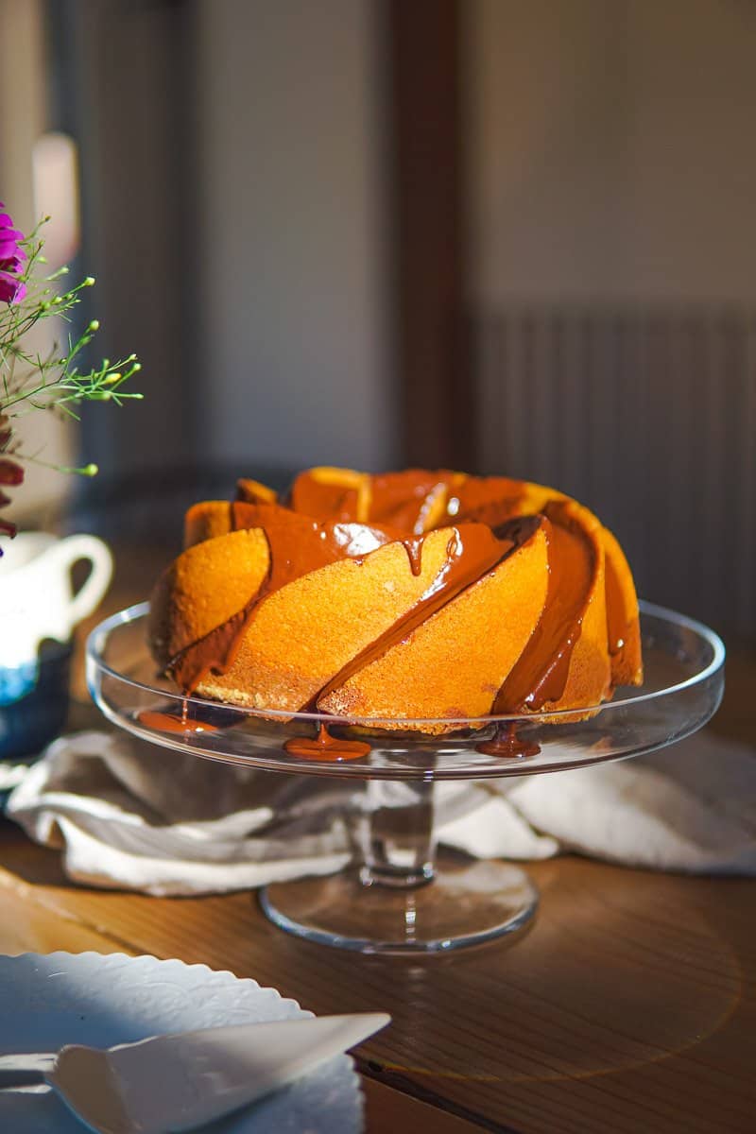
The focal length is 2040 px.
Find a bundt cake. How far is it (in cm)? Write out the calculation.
Position in the image: (397, 600)
Edges: (152, 596), (635, 603)
Size in pixels = √((635 - 152)² + (603 - 596)²) = 483 px
Actual size ≈ 23.0 cm
Distance = focal length · actual size / size in pixels = 2040 · 23.0 / 483 = 97.1 cm
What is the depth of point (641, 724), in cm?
97.5
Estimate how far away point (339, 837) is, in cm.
109.0
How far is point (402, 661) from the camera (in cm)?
94.7
